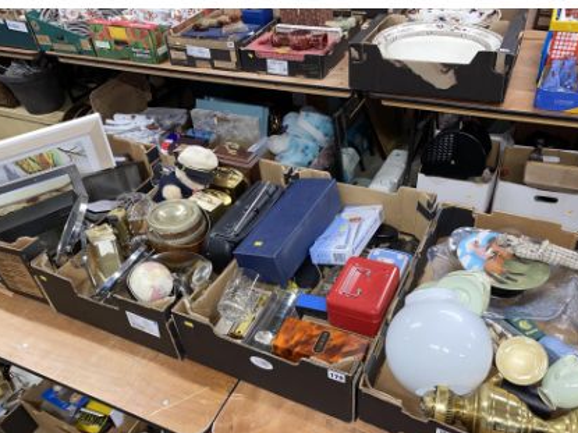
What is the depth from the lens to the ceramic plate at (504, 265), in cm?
110.8
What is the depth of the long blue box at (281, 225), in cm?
121.7
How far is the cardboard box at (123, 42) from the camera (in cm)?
205.5
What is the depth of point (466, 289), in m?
1.042
